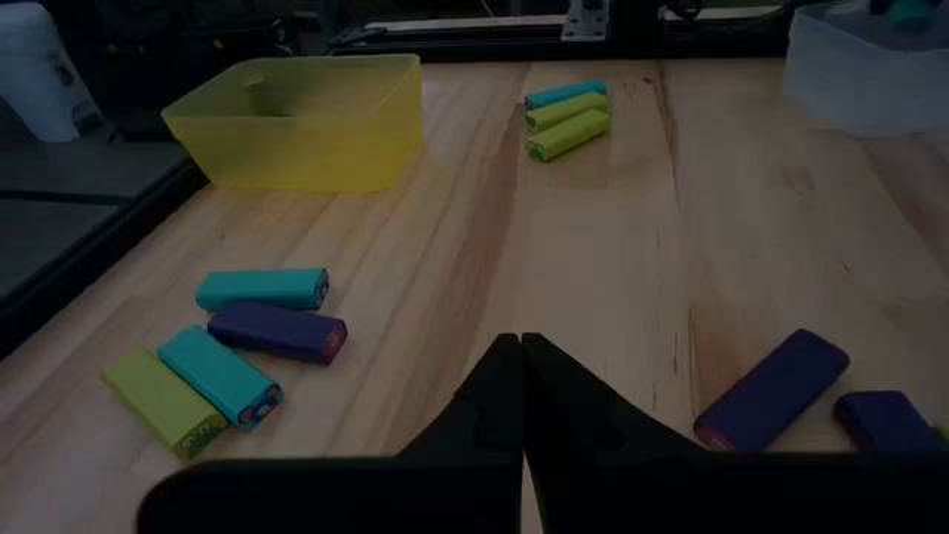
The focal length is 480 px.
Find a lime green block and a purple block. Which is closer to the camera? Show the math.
Lime green block: pixel (544, 117), depth ~ 41.4 cm
Purple block: pixel (298, 334), depth ~ 25.5 cm
Compare the depths: 25.5 < 41.4
Closer to the camera: purple block
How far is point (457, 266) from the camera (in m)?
0.30
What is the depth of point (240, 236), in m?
0.35
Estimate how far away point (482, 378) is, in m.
0.08
